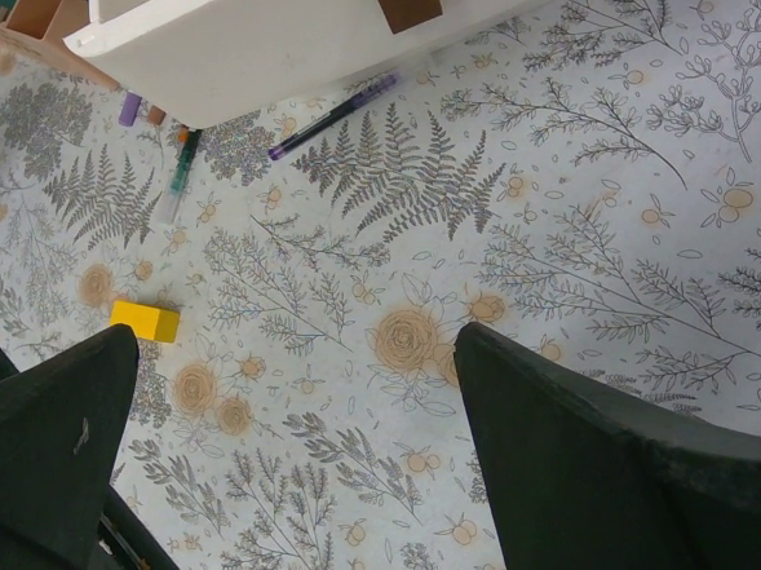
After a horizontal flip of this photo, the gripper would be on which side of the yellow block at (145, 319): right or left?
left

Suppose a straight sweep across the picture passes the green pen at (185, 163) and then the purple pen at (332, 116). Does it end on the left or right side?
right

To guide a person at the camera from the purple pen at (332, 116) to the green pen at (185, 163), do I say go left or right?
left

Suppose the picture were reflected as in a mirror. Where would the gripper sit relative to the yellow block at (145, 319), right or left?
left

